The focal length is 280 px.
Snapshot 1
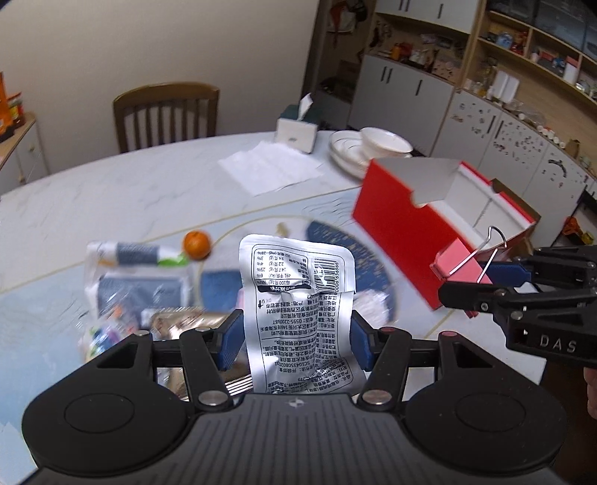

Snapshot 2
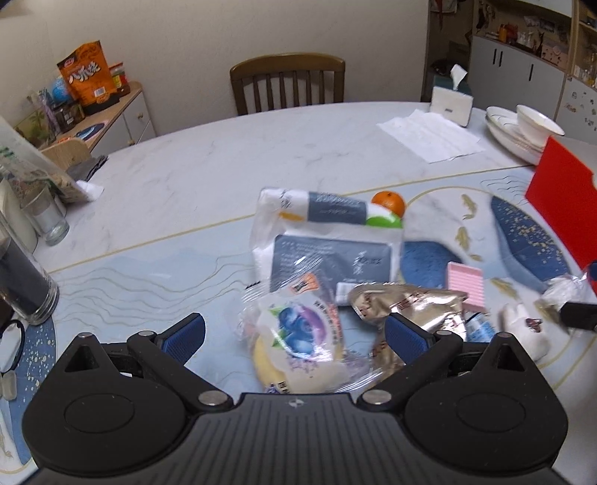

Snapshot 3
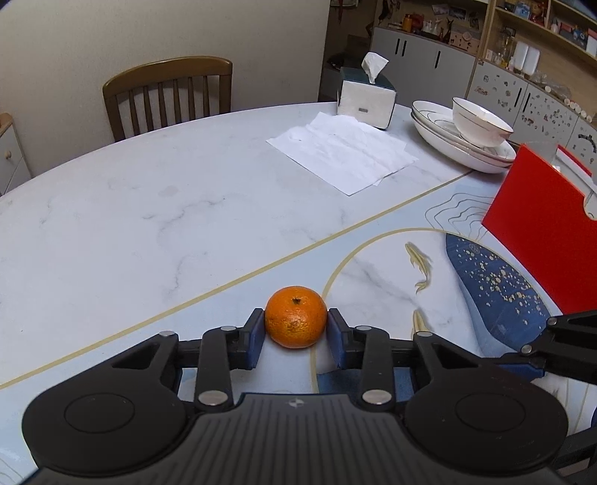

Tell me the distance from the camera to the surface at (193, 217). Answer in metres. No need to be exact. Approx. 0.23 m
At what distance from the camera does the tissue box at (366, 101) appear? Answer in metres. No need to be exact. Approx. 0.38 m
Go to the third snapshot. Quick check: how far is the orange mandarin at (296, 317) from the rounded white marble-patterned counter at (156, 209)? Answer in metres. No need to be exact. Approx. 0.18 m
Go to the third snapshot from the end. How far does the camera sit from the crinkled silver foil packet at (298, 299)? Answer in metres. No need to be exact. Approx. 0.14 m
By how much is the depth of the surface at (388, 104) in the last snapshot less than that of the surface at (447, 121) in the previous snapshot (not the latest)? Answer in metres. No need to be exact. 0.08 m
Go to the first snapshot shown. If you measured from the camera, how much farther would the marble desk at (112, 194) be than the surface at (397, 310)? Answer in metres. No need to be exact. Approx. 0.07 m
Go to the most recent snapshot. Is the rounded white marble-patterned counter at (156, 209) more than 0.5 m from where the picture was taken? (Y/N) N
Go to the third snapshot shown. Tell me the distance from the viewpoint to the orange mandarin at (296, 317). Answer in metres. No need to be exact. Approx. 0.14 m
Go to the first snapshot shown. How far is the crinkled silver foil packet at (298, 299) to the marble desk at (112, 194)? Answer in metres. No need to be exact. Approx. 0.43 m
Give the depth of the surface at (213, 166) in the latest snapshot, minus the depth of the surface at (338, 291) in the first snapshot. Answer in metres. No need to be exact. 0.14 m
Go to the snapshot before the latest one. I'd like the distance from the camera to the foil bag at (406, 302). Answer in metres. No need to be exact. Approx. 0.18 m
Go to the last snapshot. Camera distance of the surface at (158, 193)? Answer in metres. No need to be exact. Approx. 0.25 m
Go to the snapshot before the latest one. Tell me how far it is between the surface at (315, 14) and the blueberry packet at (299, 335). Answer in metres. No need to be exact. Approx. 1.19 m
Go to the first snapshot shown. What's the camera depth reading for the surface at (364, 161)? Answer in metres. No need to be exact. Approx. 0.56 m
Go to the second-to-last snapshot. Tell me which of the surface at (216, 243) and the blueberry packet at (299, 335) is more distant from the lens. The surface at (216, 243)
